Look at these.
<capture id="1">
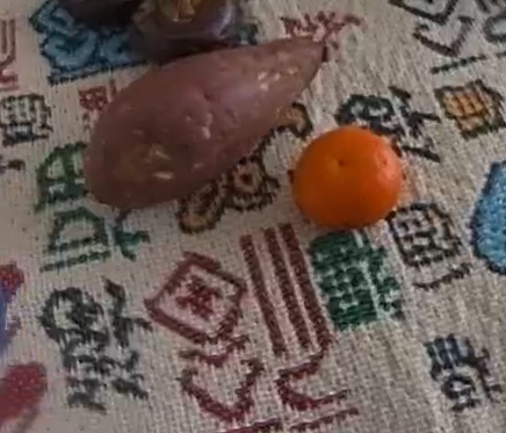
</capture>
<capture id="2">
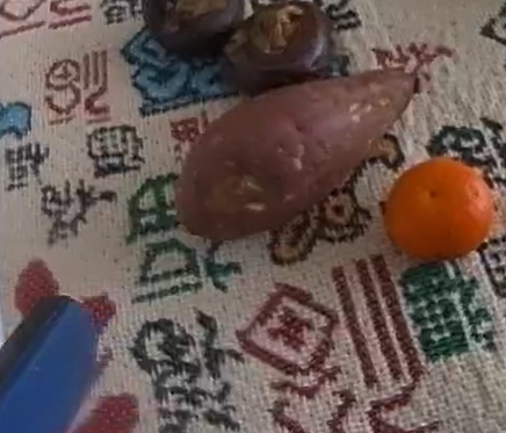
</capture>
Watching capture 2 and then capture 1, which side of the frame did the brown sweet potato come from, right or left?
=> right
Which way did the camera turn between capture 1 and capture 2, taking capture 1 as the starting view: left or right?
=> left
